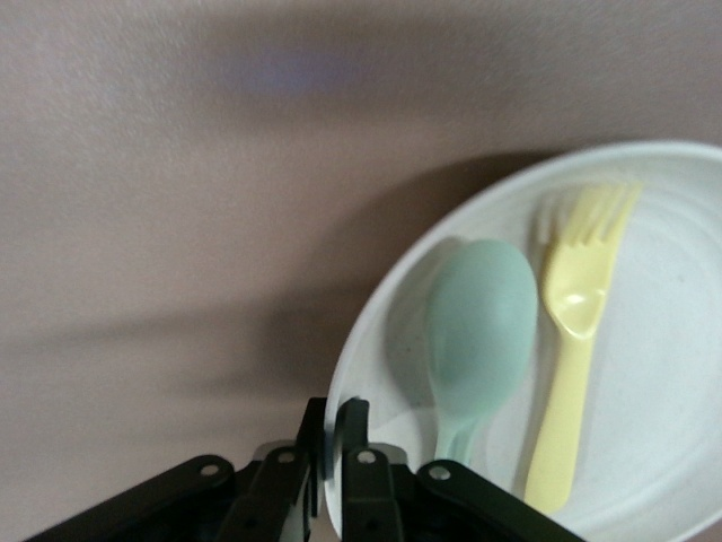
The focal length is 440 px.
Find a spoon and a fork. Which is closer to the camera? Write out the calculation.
Spoon: at (478, 339), depth ≈ 14.3 cm
Fork: at (570, 351), depth ≈ 16.5 cm
Comparison: 14.3 < 16.5
Closer to the camera: spoon
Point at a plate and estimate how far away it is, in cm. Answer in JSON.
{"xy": [631, 373], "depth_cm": 18.0}
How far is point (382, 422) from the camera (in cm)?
16.9
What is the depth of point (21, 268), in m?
0.140
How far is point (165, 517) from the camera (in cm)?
9.5
